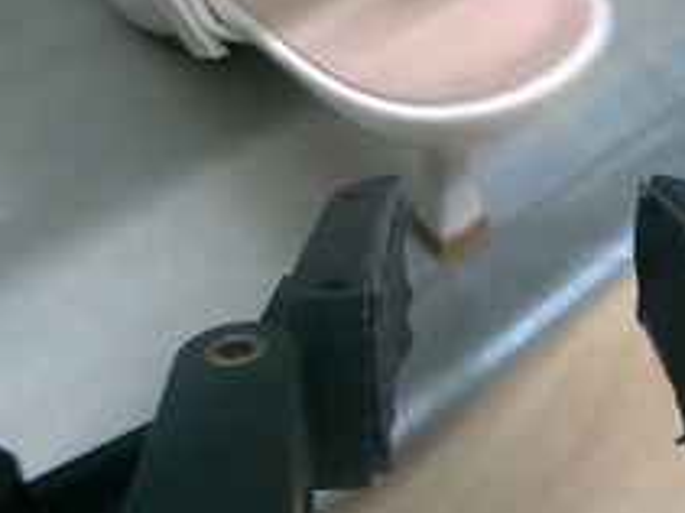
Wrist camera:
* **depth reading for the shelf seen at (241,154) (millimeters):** 193
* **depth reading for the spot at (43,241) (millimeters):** 188
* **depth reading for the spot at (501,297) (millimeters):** 164
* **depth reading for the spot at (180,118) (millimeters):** 202
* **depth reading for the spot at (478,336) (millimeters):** 159
